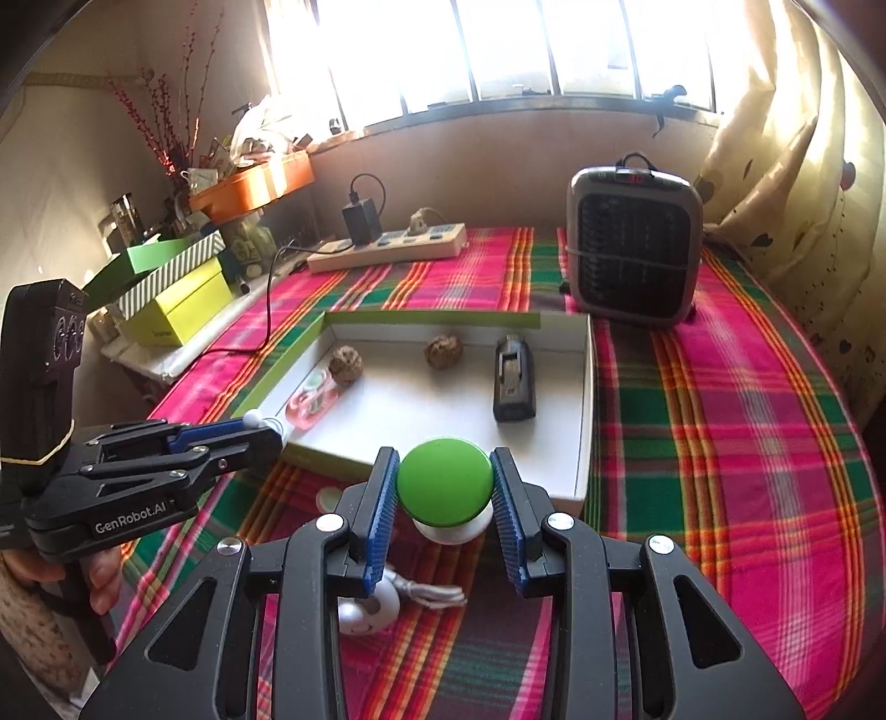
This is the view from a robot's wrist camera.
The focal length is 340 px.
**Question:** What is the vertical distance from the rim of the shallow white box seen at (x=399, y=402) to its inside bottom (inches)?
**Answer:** 1.3

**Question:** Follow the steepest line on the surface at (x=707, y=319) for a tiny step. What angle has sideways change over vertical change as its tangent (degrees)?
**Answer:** 90

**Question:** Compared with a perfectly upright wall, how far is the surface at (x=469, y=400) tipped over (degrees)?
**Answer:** 90

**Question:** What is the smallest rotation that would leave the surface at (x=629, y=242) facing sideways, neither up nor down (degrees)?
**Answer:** 6

